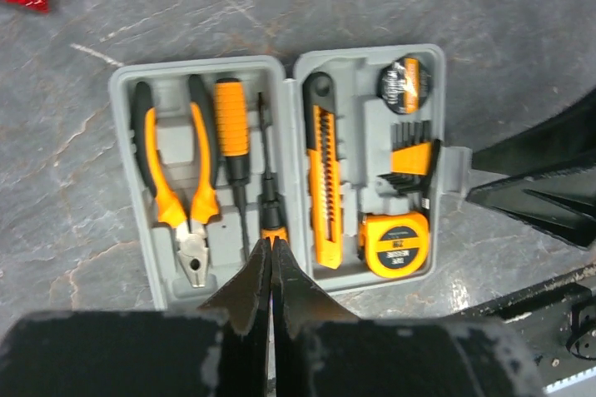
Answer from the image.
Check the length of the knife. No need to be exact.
That's around 16 cm.

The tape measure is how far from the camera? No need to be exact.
31 cm or so.

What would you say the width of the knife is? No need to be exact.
Around 2 cm across.

